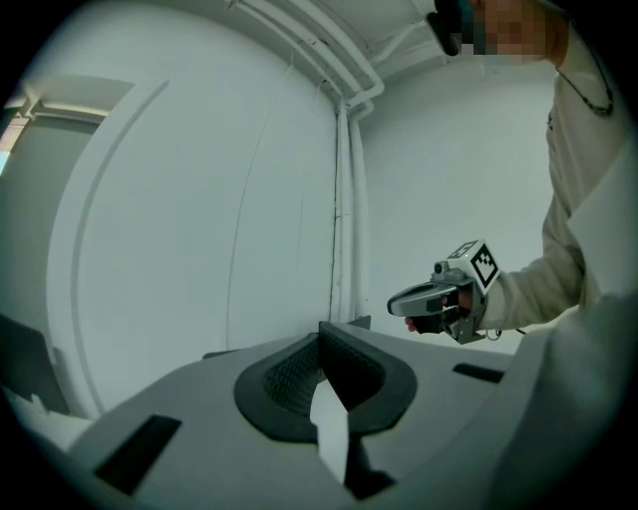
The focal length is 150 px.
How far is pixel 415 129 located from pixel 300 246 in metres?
1.350

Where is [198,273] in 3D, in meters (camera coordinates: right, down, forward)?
(-0.346, 0.063, 0.370)

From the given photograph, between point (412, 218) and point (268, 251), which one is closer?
point (268, 251)

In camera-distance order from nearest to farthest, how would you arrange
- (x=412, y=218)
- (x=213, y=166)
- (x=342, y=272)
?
(x=213, y=166) < (x=342, y=272) < (x=412, y=218)

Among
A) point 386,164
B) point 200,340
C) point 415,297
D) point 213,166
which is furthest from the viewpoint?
point 386,164

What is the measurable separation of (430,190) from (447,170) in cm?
20.2

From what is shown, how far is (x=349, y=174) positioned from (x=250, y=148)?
0.615 meters

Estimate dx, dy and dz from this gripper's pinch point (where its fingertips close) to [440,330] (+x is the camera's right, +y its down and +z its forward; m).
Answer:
(0.206, 0.084, 0.093)

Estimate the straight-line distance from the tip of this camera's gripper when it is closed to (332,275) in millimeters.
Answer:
689

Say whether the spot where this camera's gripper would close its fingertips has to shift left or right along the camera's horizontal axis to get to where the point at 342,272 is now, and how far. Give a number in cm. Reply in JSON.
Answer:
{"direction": "right", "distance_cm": 11.4}

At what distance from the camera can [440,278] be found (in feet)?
0.714

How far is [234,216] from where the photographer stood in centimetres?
46.1

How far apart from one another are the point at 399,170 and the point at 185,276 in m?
1.350

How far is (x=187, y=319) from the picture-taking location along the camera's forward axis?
1.082 ft

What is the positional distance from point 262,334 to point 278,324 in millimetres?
74

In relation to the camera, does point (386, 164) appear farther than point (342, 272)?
Yes

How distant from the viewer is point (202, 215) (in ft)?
1.267

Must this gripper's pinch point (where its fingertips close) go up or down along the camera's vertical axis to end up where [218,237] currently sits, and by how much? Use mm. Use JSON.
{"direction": "up", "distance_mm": 98}

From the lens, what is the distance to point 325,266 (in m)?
0.765

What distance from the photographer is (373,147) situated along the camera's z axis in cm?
112.4

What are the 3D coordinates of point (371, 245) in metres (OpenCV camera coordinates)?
(0.376, -0.045, 1.026)

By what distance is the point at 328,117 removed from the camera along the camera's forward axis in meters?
0.953

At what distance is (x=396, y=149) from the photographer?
1.001 metres

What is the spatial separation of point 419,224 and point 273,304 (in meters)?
0.956

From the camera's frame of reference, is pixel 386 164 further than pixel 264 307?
Yes

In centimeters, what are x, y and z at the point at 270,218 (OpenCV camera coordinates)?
(-18.3, -12.9, 56.2)

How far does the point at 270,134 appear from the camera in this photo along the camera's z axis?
57.6 cm
